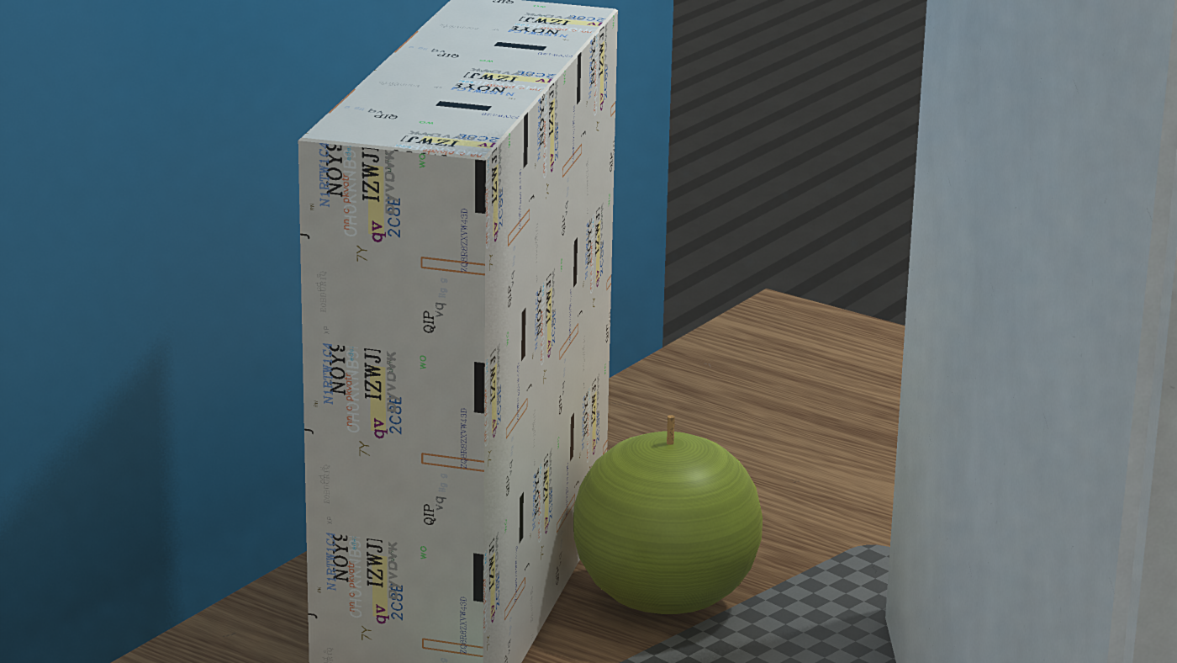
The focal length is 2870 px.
Depth comparison of the spot at pixel x=447, y=442 and the spot at pixel x=256, y=156: the farther is the spot at pixel x=256, y=156.
Depth comparison of the spot at pixel x=294, y=343 and the spot at pixel x=406, y=325: the farther is the spot at pixel x=294, y=343.
Depth comparison of the spot at pixel x=377, y=452 and the spot at pixel x=766, y=528: the farther is the spot at pixel x=766, y=528.
The vector from the spot at pixel x=377, y=452 to the spot at pixel x=294, y=343 has a length of 22.6 cm.
The spot at pixel x=577, y=373 sits 100.4 cm from the camera.
The 3D distance between the spot at pixel x=447, y=442 and the spot at pixel x=577, y=373 comes to 11.9 cm.
